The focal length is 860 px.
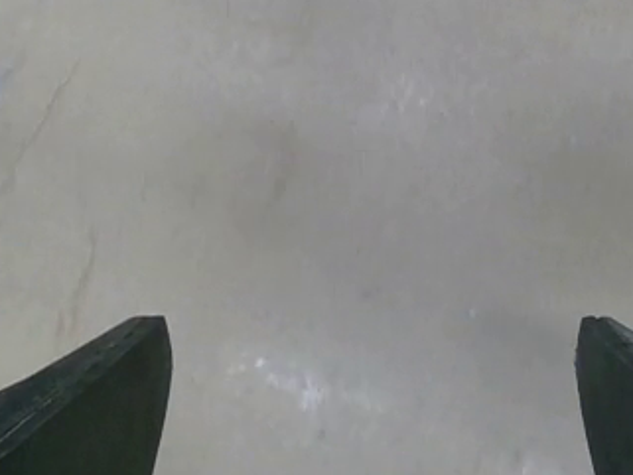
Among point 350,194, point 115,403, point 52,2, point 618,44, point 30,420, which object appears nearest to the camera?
point 30,420

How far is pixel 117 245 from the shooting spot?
0.974ft

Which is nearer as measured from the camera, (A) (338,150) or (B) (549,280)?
(B) (549,280)

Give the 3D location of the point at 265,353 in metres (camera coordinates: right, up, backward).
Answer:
(-0.016, -0.037, -0.279)

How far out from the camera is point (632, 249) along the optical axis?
0.235 metres

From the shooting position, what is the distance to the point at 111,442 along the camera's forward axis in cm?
12.1

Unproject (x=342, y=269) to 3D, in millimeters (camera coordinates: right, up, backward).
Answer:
(9, -10, -268)

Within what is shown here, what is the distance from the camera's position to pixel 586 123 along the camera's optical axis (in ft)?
0.778

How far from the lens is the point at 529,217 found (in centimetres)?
24.5

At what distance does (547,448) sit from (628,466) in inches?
5.34

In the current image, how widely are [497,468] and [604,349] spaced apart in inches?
5.30

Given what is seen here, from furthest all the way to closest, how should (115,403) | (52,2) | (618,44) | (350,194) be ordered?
(52,2), (350,194), (618,44), (115,403)

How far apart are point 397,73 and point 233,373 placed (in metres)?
0.110

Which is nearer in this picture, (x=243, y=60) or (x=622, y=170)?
(x=622, y=170)

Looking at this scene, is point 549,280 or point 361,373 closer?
point 549,280

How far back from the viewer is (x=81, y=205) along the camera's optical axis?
0.301 m

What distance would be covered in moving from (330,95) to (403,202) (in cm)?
4.0

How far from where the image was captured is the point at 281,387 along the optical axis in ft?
0.913

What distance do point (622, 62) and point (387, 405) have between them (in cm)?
12.3

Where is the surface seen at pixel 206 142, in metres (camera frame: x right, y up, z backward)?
(-0.035, 0.031, -0.282)

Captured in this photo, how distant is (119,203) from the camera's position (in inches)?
11.62

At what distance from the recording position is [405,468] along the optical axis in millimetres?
265

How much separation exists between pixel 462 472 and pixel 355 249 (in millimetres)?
74
